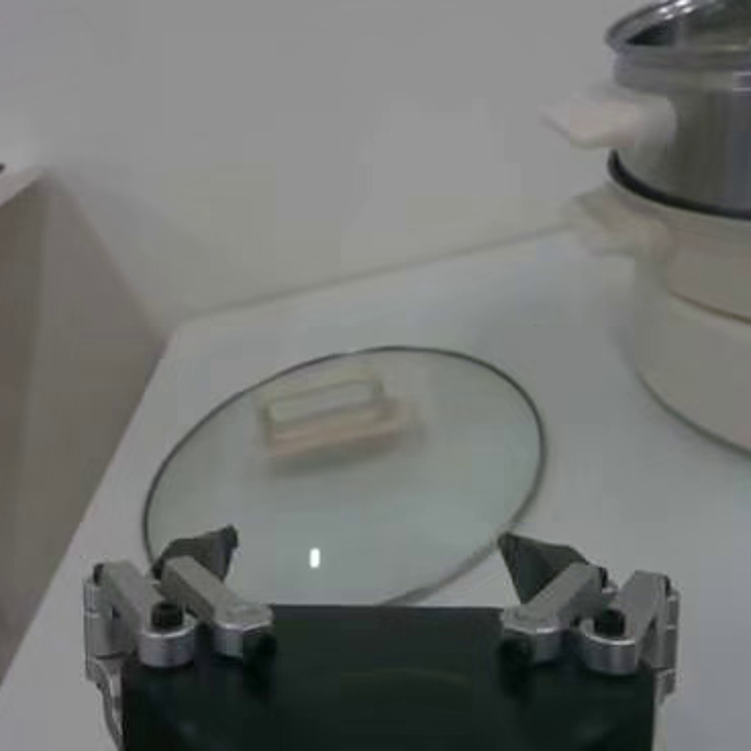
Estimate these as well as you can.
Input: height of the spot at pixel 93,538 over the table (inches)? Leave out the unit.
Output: 0.0
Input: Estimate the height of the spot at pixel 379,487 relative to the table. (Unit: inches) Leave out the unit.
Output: 0.0
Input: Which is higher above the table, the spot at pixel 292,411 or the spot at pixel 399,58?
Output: spot at pixel 399,58
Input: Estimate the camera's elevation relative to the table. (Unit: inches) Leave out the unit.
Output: 11.6
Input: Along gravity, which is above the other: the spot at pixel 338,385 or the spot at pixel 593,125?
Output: spot at pixel 593,125
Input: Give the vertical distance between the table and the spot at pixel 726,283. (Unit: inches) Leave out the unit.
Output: 4.3
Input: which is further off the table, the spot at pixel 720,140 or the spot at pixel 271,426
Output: spot at pixel 720,140
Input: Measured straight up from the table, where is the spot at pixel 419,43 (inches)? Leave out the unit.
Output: 8.1
